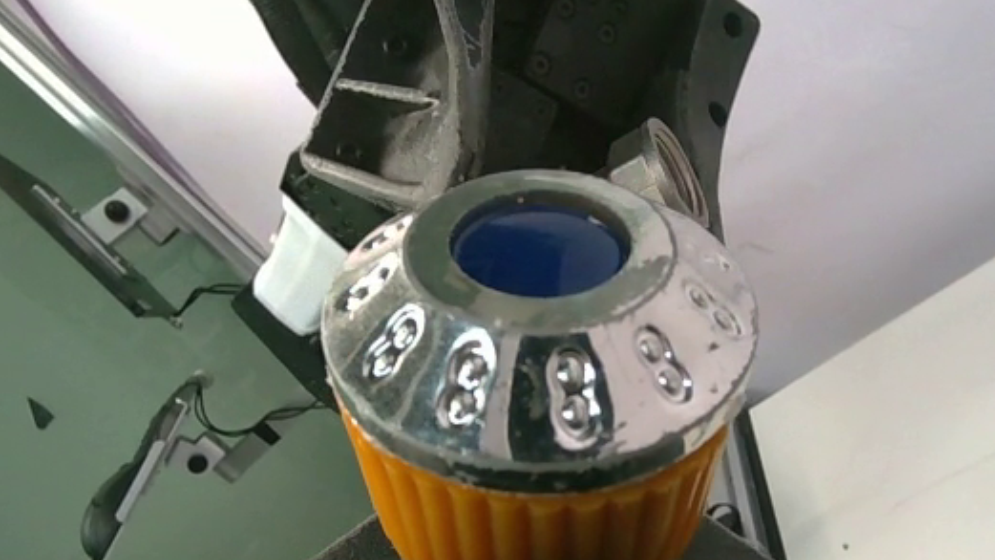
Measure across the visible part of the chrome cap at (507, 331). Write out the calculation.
Actual size ≈ 3.7 cm
Edges: (323, 331), (755, 331)
Apparent size = 755 - 323 = 432 px
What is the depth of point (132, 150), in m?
0.73
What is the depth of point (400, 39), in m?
0.20
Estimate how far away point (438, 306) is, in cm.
6.0
